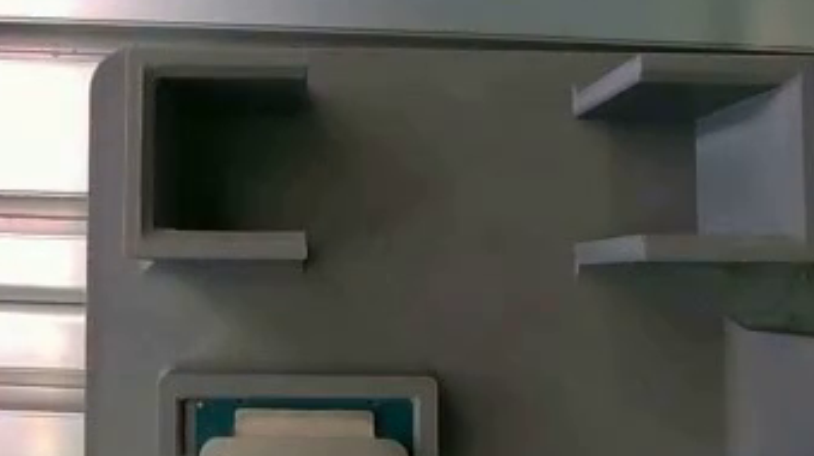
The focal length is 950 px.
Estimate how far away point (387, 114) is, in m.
0.209
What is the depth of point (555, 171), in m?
0.209
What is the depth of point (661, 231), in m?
0.209
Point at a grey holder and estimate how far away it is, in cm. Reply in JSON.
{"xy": [752, 109], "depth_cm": 18.6}
